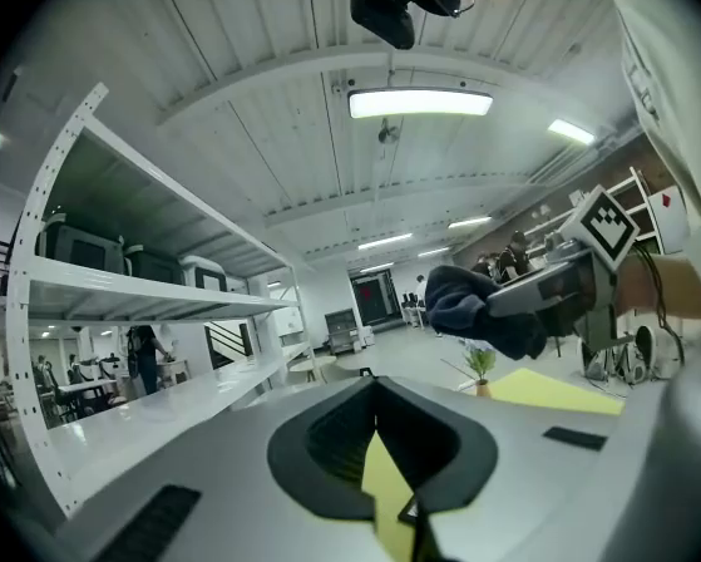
the point at x=326, y=136 depth (from camera): 1.60 meters
the point at x=440, y=369 depth (from camera): 2.48 meters
the point at x=434, y=350 depth (from camera): 3.37 meters
the point at x=489, y=217 depth (from camera): 3.89 meters
the point at x=295, y=334 depth (from camera): 5.08 meters
the point at x=280, y=289 depth (from camera): 5.36 meters
3D dist the point at x=489, y=217 to the point at x=326, y=136: 4.34 meters
